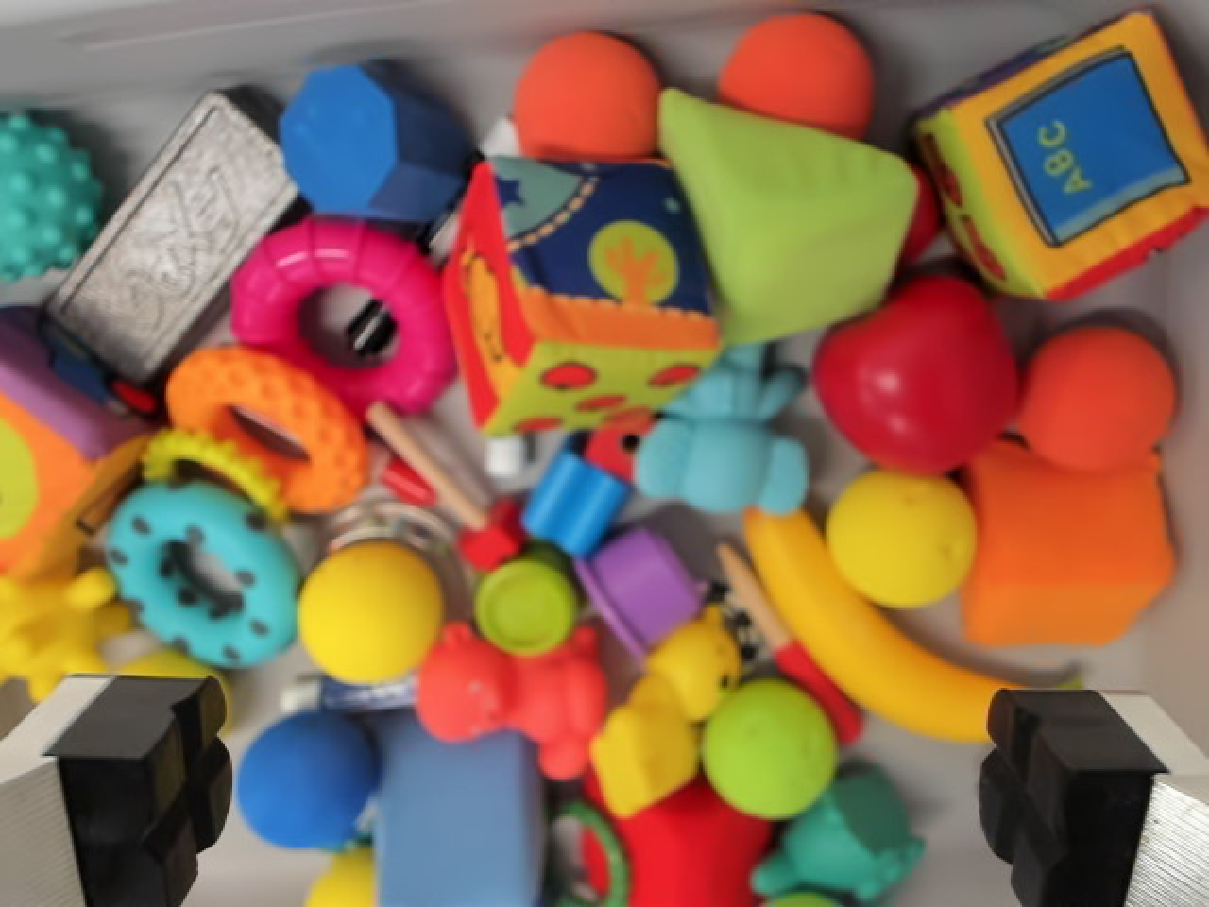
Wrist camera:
The green ball is approximately 5.9 cm in width.
The direct distance between the bin at pixel [114, 57] and the green ball at pixel [769, 747] works out to 37.8 cm.
